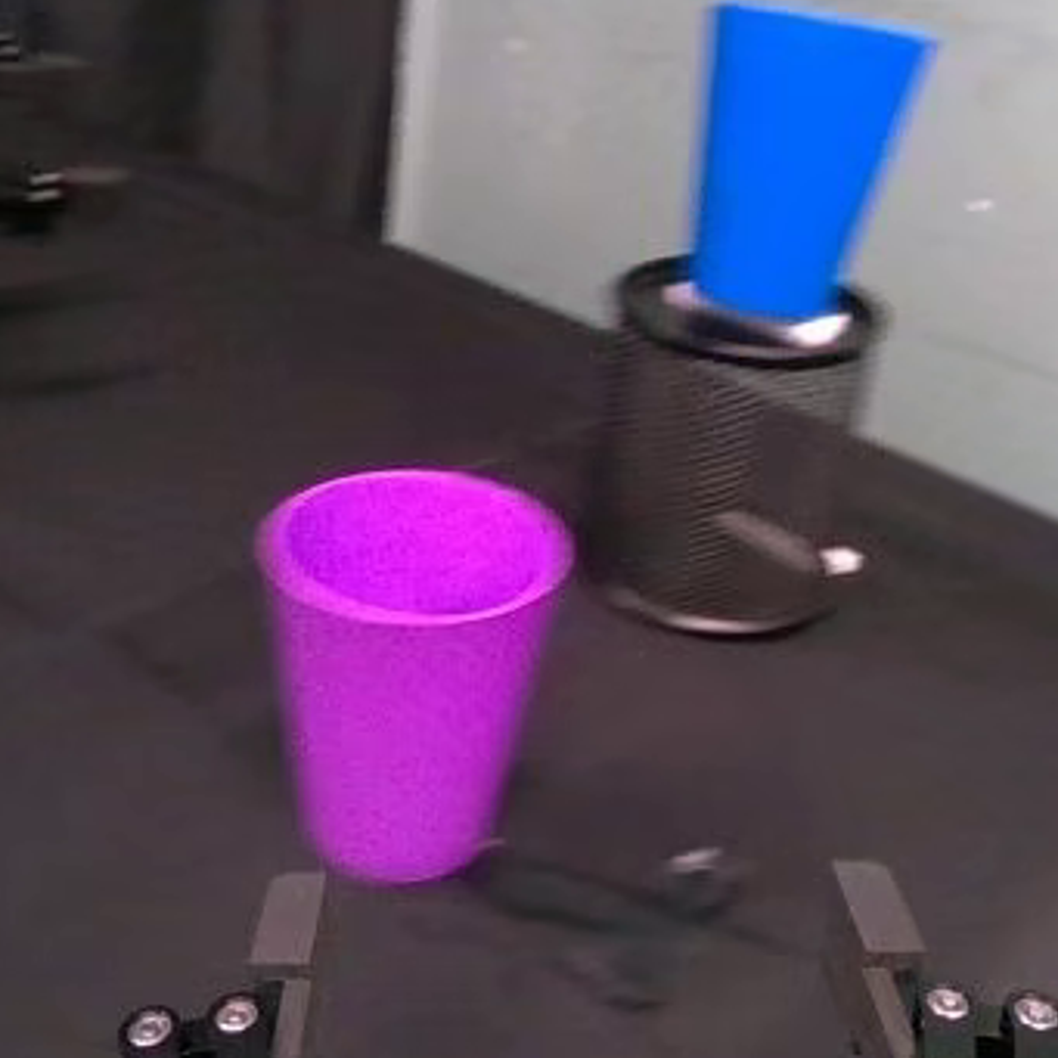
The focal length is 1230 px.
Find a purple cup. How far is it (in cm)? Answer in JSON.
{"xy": [414, 665], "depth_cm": 24.4}
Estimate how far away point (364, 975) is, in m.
0.265
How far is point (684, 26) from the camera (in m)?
0.876
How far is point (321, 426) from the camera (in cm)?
50.1
